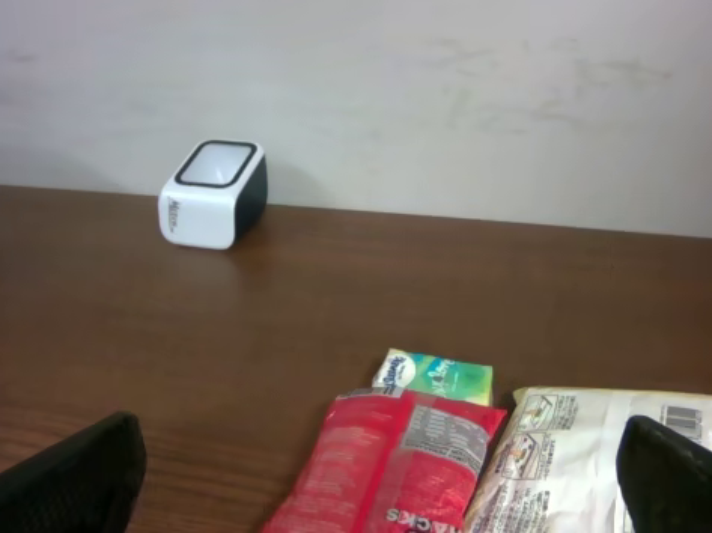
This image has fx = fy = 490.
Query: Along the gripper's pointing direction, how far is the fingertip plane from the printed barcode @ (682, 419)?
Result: 12.3 centimetres along the approach axis.
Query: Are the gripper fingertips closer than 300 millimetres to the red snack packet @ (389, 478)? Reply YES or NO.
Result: YES
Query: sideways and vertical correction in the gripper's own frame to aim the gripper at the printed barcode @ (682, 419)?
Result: It's 15.6 centimetres to the right and 10.8 centimetres down.
